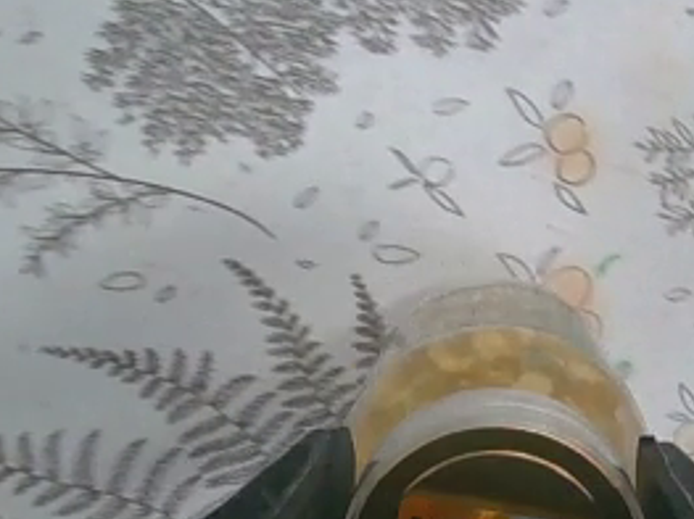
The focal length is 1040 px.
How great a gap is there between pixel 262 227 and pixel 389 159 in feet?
0.105

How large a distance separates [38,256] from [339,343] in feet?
0.219

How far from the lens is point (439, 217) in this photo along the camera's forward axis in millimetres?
237

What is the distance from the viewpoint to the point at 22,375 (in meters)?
0.235

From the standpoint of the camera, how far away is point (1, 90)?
229 millimetres

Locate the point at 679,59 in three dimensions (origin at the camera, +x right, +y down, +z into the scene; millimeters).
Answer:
(78, -47, 237)

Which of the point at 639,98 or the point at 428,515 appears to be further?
the point at 639,98

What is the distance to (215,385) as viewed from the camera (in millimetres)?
238

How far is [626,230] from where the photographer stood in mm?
241

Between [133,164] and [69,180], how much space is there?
0.044 feet

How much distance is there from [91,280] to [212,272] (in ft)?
0.084

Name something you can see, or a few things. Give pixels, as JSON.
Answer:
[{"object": "small clear pill bottle", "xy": [494, 488]}]

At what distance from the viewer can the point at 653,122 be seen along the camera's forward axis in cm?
23.8

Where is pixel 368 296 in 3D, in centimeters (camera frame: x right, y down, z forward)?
(0.5, 0.9, 23.8)

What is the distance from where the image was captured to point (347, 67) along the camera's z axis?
0.232m

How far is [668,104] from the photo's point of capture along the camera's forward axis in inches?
9.36

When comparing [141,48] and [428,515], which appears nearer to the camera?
[428,515]
